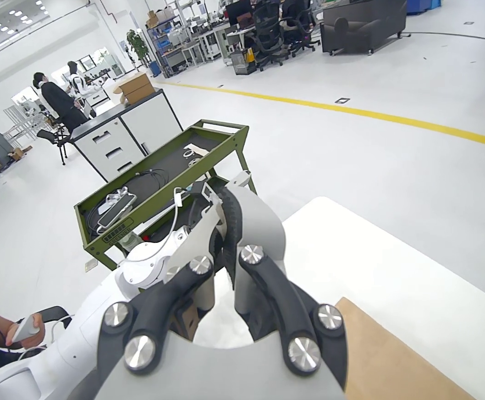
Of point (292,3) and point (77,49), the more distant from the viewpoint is point (77,49).
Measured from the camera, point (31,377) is 29 centimetres away.
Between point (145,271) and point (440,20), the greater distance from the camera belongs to point (440,20).
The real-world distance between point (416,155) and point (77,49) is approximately 758 centimetres.
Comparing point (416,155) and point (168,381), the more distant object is point (416,155).
